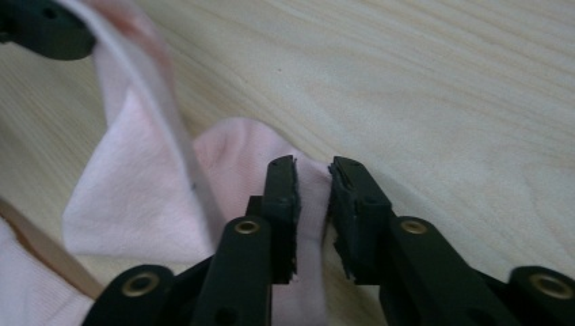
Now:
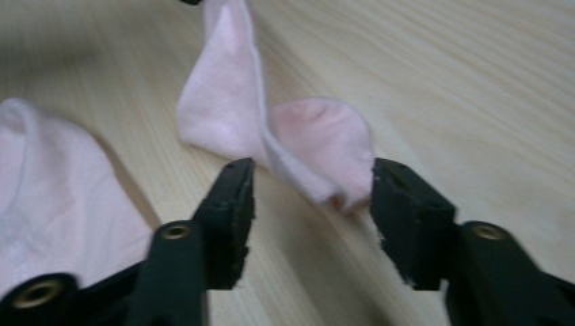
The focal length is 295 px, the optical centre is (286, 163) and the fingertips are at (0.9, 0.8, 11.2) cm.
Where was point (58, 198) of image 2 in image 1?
out of view
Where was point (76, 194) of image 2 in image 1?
out of view
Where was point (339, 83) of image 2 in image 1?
[244, 61]
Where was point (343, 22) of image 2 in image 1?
out of view
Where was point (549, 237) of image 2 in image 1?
[480, 177]
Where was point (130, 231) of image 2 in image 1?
[50, 300]
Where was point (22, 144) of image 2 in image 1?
out of view
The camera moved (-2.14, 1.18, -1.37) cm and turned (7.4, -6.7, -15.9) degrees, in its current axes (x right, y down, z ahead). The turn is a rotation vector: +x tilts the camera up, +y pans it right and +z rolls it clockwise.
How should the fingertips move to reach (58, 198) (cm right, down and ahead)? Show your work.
Match in image 1: out of view, so can't triangulate
Estimated depth: about 14.8 cm
Right of the camera = (x - centre x) * depth / focal length = (58 - 286) * 14.8 / 295 = -11.4 cm
Down from the camera = (y - centre y) * depth / focal length = (198 - 163) * 14.8 / 295 = 1.8 cm
Offset = (right, down, depth) - fingertips = (-11.4, 1.8, 14.8) - (0.9, 0.8, 11.2) = (-12.3, 1.0, 3.6) cm
Between the fingers? no
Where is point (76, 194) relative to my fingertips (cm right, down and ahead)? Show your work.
Match in image 1: out of view, so can't triangulate
Estimated depth: about 14.8 cm
Right of the camera = (x - centre x) * depth / focal length = (76 - 286) * 14.8 / 295 = -10.5 cm
Down from the camera = (y - centre y) * depth / focal length = (194 - 163) * 14.8 / 295 = 1.6 cm
Offset = (right, down, depth) - fingertips = (-10.5, 1.6, 14.8) - (0.9, 0.8, 11.2) = (-11.4, 0.8, 3.6) cm
Between the fingers? no
